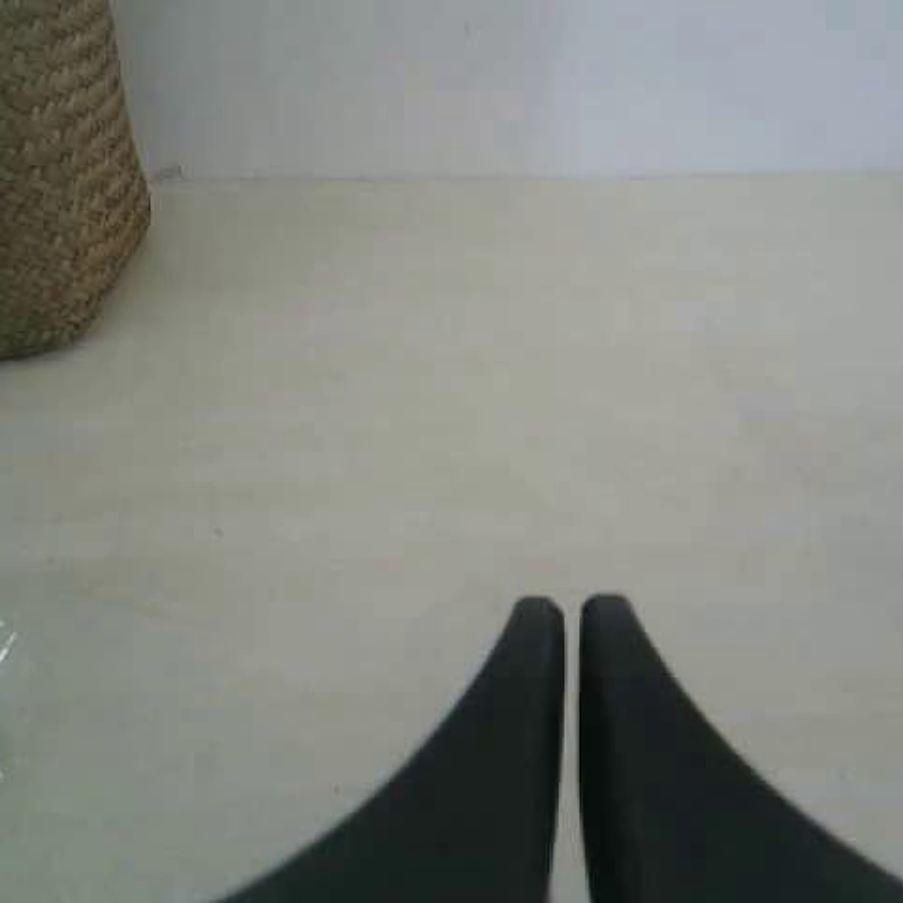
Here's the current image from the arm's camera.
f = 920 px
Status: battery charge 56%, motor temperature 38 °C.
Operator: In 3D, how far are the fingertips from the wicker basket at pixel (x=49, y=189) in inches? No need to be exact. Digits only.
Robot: 17
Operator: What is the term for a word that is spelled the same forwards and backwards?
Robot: Such a word is called a palindrome.
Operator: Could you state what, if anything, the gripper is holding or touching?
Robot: The gripper does not appear to be holding or touching anything.
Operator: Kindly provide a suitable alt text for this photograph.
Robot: Two dark gripper fingers above a mostly bare, pale surface with a woven item in the corner.
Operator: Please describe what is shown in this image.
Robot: The image shows a pale, lightly grained surface meeting a light-coloured backdrop, with part of a brown woven object at the upper left, a partly visible shiny, transparent-looking item at the left edge, and two dark gripper fingers at the bottom.
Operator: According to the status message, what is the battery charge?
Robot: The battery charge is 56%.
